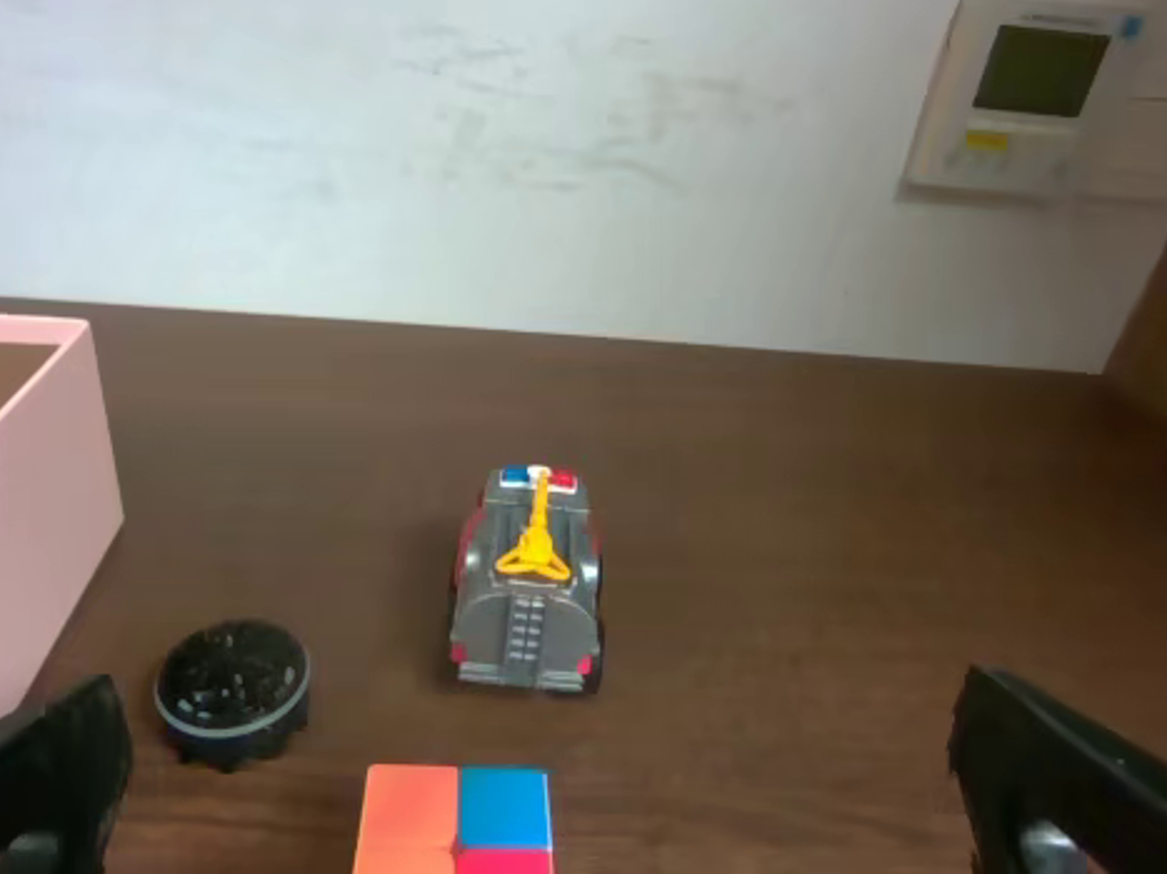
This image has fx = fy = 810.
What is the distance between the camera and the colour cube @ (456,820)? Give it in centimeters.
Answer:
It's about 21.1 centimeters away.
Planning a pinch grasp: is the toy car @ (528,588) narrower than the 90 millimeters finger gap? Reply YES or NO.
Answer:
YES
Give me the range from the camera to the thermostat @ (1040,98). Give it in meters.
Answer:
About 0.544 meters from the camera.
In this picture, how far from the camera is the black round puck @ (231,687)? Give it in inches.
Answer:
Somewhere near 10.9 inches.
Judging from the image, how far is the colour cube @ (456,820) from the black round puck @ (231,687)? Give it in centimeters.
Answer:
Approximately 10.5 centimeters.
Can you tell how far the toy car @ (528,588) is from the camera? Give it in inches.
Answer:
Close to 10.4 inches.
